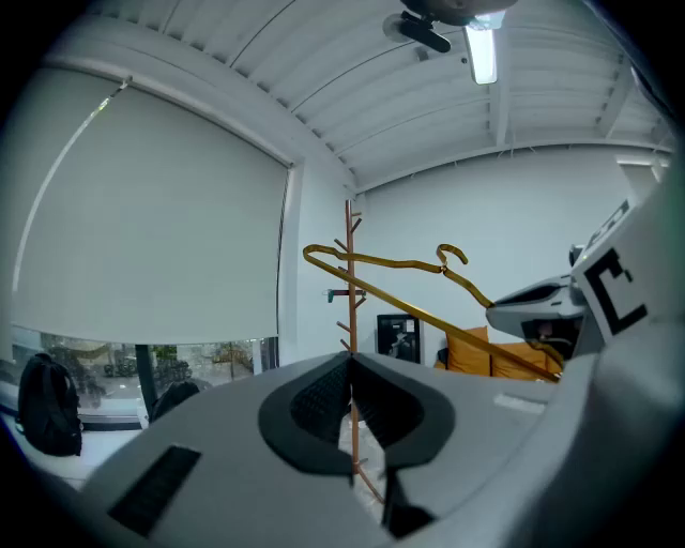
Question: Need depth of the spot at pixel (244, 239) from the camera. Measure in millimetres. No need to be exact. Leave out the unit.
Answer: 1069

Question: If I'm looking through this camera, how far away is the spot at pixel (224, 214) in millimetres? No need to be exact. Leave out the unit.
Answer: 946

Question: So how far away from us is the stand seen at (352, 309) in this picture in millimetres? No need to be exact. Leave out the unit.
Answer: 763

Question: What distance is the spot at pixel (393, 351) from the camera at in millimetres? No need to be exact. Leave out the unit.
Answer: 1348

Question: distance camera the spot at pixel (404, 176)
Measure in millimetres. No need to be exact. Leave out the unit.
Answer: 1857

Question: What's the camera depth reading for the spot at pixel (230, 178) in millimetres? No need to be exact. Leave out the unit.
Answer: 985

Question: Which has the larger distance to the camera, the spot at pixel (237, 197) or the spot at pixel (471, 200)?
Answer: spot at pixel (471, 200)

